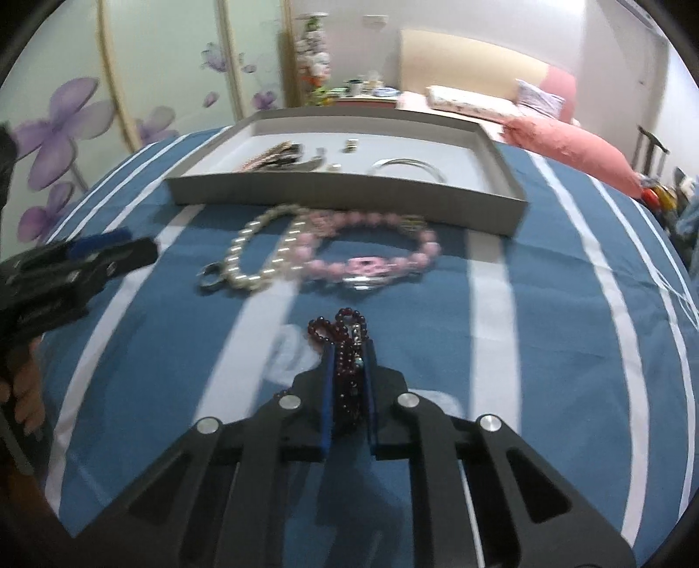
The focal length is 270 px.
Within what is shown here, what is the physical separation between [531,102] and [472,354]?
226.6 cm

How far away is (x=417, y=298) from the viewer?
15.1cm

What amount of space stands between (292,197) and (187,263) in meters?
0.098

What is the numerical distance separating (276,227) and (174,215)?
125 millimetres

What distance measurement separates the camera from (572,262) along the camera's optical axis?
6.53 inches

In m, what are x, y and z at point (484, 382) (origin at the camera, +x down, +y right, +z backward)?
(0.049, 0.069, -0.117)

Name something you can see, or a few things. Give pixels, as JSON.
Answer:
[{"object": "pink bead bracelet", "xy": [371, 258]}, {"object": "silver ring", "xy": [212, 279]}, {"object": "white pearl strand", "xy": [257, 253]}, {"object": "dark red bead bracelet", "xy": [345, 345]}]

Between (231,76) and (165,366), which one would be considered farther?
(231,76)

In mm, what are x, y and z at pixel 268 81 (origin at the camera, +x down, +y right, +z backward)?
(-1456, -568, -1451)

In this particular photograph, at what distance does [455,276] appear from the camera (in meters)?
0.161

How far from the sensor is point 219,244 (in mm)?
189

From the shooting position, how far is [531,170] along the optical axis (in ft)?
0.885

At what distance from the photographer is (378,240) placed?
183 mm

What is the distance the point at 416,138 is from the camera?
0.307 meters

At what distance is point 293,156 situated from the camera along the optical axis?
10.16 inches

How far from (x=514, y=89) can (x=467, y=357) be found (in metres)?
2.327

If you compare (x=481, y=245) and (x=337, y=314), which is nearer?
(x=337, y=314)
